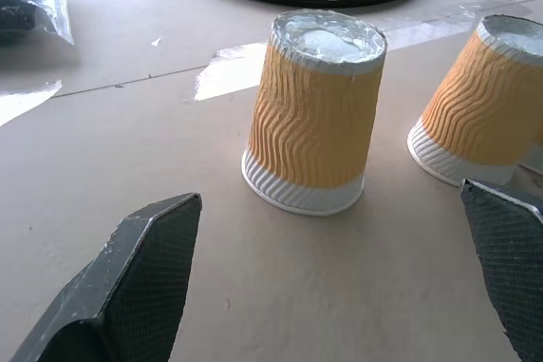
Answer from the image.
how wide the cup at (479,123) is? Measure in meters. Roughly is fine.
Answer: 0.06 m.
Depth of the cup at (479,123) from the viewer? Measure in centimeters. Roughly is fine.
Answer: 21 cm.
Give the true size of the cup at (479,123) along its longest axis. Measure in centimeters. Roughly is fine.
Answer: 10 cm.
